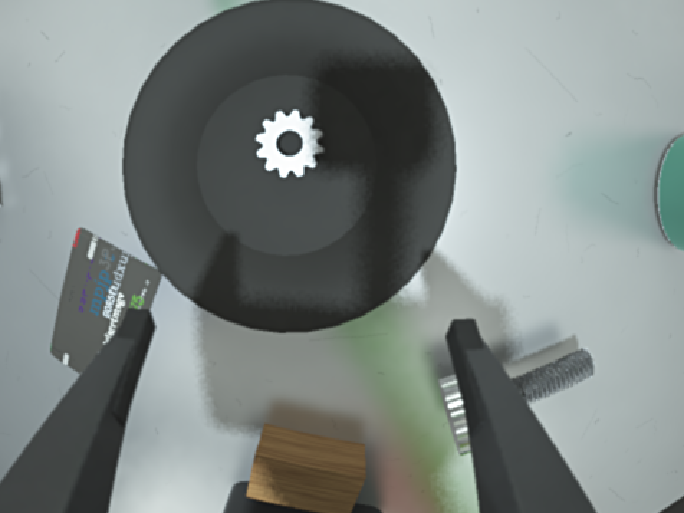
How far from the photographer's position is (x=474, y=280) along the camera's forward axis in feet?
0.602

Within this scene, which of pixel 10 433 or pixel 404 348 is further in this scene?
pixel 10 433

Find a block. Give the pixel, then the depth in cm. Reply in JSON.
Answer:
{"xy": [306, 472], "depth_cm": 17.8}

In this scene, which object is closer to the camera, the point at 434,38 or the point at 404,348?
the point at 434,38

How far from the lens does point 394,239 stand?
167mm

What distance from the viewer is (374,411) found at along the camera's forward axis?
7.83 inches

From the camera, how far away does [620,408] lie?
0.661ft

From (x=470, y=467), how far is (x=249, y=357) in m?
0.142

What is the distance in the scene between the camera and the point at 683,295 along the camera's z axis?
186 mm

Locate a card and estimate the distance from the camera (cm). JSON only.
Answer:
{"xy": [98, 298], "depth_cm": 18.6}

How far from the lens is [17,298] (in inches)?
7.41

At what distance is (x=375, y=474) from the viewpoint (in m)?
0.209

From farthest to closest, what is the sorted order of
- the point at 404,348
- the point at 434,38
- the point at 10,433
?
the point at 10,433 > the point at 404,348 > the point at 434,38

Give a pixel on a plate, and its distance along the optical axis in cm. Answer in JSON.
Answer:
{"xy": [293, 223], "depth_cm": 17.4}

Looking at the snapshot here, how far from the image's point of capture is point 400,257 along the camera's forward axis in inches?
6.55

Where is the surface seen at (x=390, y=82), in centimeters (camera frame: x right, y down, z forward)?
(2.0, -6.9, 15.3)

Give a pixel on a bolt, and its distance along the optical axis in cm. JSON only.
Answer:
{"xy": [528, 385], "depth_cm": 17.1}

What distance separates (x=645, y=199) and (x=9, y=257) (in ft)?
1.167

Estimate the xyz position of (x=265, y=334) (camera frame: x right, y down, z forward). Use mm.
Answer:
(-36, 37, 190)

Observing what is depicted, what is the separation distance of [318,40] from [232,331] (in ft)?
0.449

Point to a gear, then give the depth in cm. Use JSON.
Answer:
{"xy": [273, 142], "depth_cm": 15.5}

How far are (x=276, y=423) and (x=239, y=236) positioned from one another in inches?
3.96
